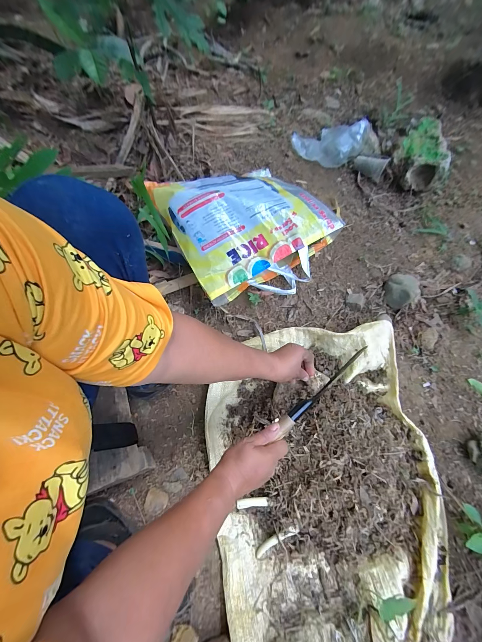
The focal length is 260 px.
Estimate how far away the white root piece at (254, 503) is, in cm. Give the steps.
Edges: (236, 504), (268, 501)
Real span ≈ 5.8 cm
Span in pixels = √((268 − 236)² + (504 − 501)²) = 32 px
Distance = focal length × real span / span in pixels = 260 × 5.8 / 32 = 47.1 cm
